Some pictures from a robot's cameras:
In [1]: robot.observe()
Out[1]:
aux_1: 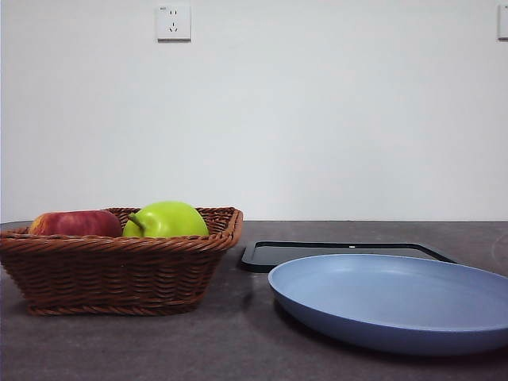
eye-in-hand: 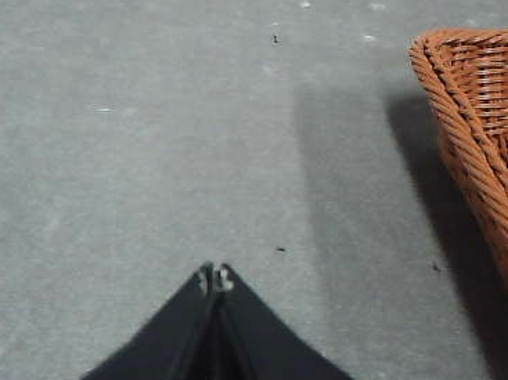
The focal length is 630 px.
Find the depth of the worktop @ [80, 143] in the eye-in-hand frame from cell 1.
Around 14.6 inches.
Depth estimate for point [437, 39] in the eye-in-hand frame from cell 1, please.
Close to 14.4 inches.
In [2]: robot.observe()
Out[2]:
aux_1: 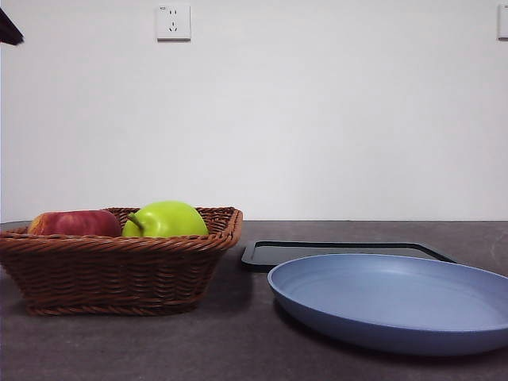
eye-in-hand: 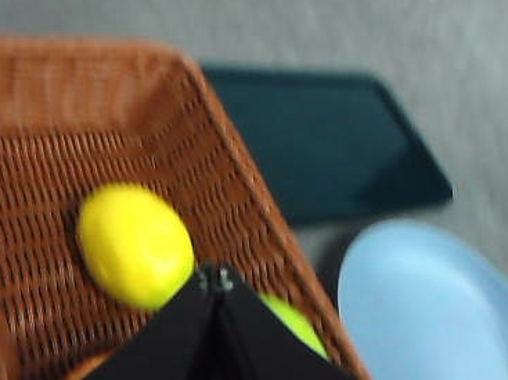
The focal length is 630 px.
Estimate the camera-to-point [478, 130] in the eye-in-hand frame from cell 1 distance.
Roughly 11.3 inches.
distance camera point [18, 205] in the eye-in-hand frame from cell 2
14.4 inches, roughly.
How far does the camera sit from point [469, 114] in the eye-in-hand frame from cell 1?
Approximately 11.7 inches.
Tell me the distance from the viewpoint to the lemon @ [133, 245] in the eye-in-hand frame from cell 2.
Somewhere near 12.9 inches.
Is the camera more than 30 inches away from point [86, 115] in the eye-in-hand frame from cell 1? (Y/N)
N
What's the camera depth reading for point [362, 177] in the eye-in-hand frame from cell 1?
Its depth is about 14.3 inches.
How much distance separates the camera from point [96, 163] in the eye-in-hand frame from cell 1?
Approximately 14.0 inches.
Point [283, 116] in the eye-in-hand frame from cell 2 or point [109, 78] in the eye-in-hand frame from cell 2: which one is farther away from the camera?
Point [283, 116] in the eye-in-hand frame from cell 2 is more distant.
